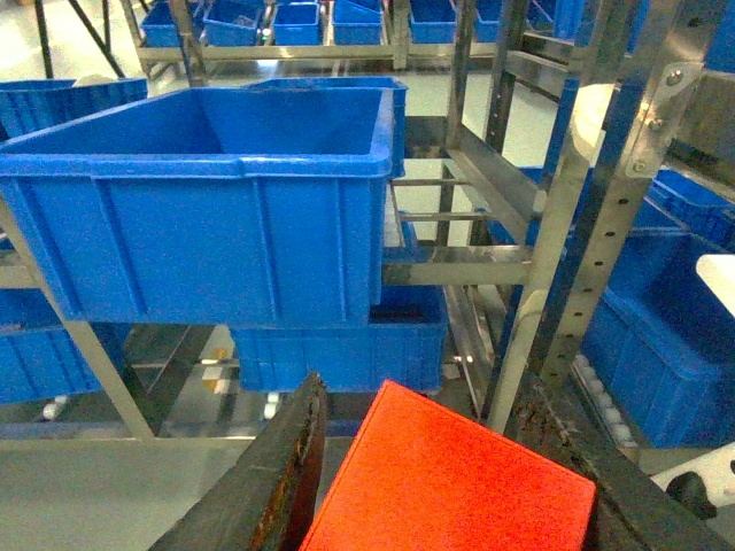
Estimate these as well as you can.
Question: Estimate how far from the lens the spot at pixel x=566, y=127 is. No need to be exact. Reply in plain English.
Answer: Roughly 50 centimetres from the viewpoint.

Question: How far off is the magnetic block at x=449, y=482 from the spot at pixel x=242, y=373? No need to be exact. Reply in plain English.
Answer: About 92 centimetres apart.

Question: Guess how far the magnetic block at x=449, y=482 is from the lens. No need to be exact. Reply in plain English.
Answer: Looks like 7 centimetres.

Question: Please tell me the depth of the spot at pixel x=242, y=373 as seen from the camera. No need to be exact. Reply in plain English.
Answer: The depth is 93 centimetres.

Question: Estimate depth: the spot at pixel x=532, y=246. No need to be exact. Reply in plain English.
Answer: The depth is 63 centimetres.

